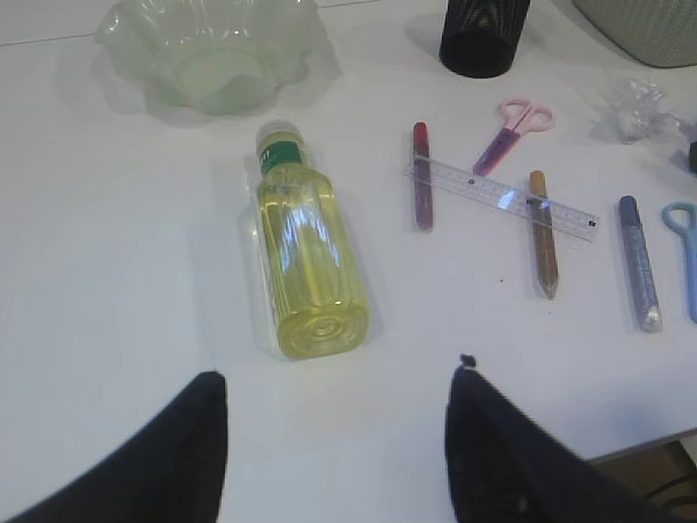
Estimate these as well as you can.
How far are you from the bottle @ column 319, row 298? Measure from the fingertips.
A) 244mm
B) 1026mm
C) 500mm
A)
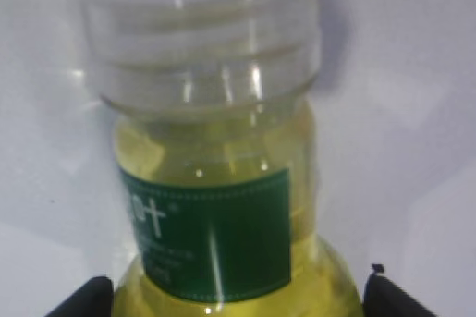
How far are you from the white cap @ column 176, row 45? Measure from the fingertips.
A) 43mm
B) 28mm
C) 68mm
C)
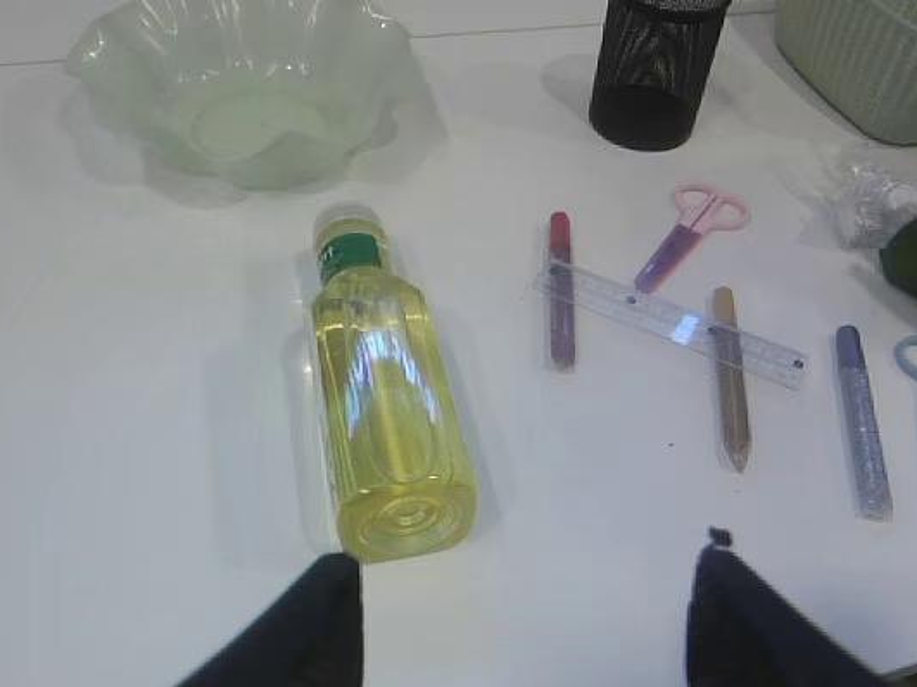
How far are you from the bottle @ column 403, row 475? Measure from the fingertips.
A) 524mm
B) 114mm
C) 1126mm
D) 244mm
D)
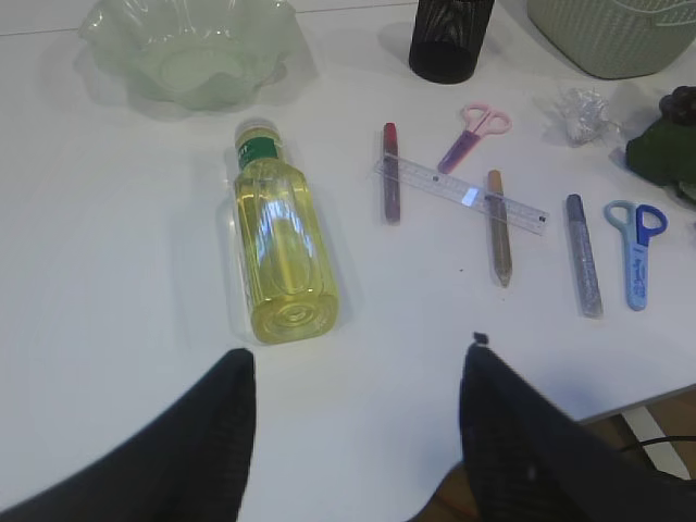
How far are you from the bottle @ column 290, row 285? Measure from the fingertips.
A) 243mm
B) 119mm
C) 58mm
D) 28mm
A)
